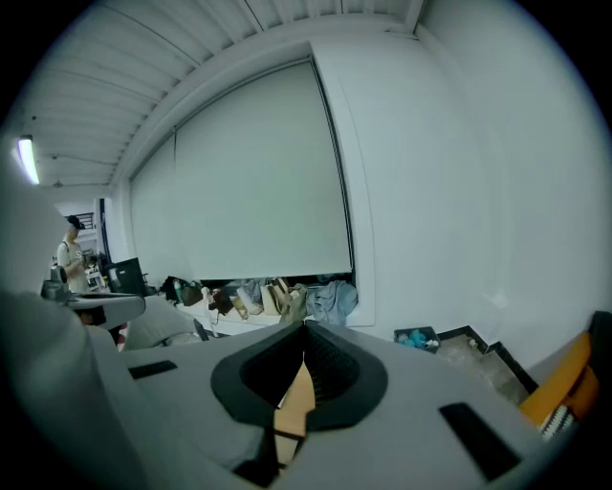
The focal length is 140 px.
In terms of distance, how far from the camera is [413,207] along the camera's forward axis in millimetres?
742

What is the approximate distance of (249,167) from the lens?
109.8 centimetres

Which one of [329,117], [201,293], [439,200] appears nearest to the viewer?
[439,200]

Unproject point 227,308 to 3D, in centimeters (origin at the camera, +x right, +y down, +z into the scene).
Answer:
(-72.2, 54.7, 116.7)

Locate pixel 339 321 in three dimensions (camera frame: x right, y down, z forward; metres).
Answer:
(0.219, 0.482, 0.892)

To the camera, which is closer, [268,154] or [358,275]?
[358,275]

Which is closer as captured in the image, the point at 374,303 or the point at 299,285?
the point at 374,303

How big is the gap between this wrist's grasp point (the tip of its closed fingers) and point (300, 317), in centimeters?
95.9

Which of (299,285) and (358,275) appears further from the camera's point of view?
(299,285)

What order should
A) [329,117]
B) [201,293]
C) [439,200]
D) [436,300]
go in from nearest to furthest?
[439,200] → [436,300] → [329,117] → [201,293]

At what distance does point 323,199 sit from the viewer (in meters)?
1.045

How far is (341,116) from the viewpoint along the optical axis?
0.733 m

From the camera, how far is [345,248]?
108.0 cm

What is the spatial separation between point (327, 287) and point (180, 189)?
1916 millimetres

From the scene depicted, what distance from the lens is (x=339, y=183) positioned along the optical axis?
39.58 inches

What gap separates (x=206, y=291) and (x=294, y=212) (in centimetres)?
119.1

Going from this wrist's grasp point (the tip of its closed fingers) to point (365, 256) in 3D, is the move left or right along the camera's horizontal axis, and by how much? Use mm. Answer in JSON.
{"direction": "right", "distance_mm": 366}

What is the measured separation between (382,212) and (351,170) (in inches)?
12.19

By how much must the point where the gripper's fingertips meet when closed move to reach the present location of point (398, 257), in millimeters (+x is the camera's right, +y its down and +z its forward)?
(570, 6, 702)

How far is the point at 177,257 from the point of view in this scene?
146.4 cm

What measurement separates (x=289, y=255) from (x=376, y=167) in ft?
2.877

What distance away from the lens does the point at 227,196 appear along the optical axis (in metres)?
1.178

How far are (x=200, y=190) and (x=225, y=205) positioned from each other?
392 millimetres

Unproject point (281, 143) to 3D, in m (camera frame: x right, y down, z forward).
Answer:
(-0.204, -0.853, 1.018)

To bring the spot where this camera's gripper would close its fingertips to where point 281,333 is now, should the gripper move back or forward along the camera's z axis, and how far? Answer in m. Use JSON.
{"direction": "back", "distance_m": 0.020}

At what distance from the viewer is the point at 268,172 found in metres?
1.077

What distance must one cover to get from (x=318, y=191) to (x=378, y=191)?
433 mm
